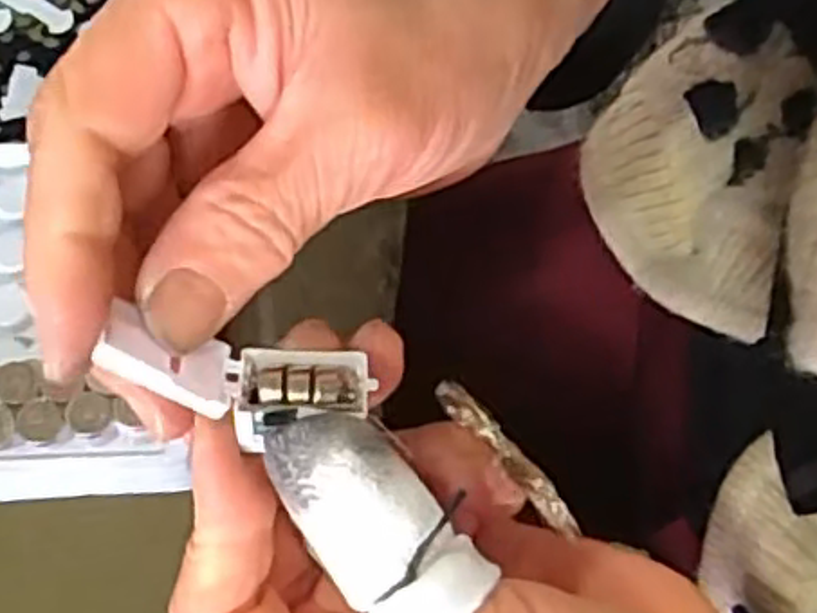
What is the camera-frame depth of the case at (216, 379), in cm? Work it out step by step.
Edges: (90, 358), (370, 415)
Physical size across the line of sight ≈ 5.5 cm
Size in pixels = √((370 - 90)² + (415 - 358)²) = 286 px
Focal length ≈ 1020 px
Depth = focal length · physical size / size in pixels = 1020 · 5.5 / 286 = 19.6 cm
